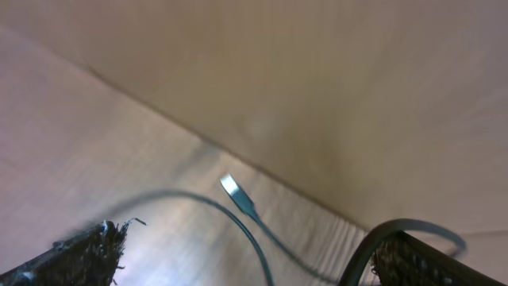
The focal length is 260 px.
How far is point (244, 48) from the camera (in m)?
0.141
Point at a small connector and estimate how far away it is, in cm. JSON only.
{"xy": [239, 195], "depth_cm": 25.3}
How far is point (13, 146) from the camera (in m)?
0.250
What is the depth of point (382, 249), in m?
0.090
